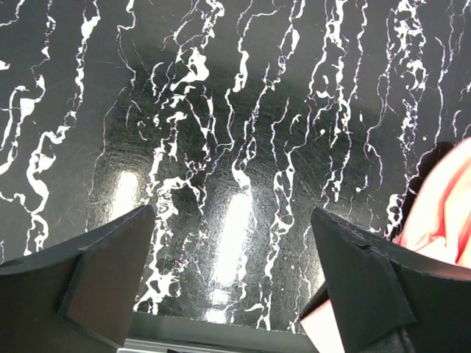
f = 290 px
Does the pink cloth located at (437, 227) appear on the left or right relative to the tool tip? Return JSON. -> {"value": "right"}
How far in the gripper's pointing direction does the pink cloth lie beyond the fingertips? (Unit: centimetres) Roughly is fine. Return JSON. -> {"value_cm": 12}
